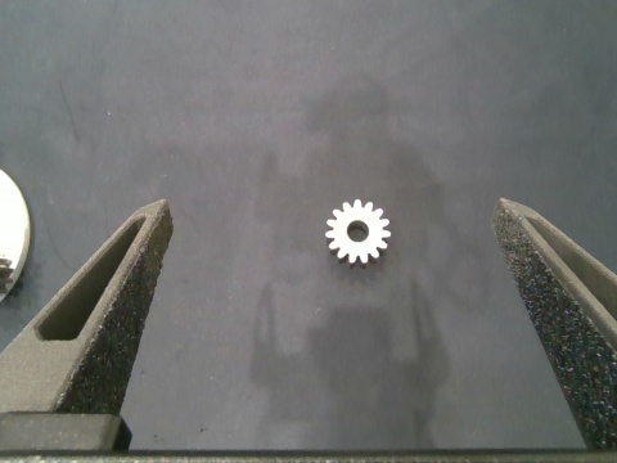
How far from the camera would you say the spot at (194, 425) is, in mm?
It's 285 mm away.
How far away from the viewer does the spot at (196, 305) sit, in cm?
Close to 30.0 cm.
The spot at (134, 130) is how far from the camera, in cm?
Approximately 32.7 cm.
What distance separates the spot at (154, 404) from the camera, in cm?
Approximately 28.9 cm.
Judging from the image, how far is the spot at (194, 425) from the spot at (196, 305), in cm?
That's roughly 8.2 cm.
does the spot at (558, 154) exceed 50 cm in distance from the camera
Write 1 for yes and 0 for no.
0
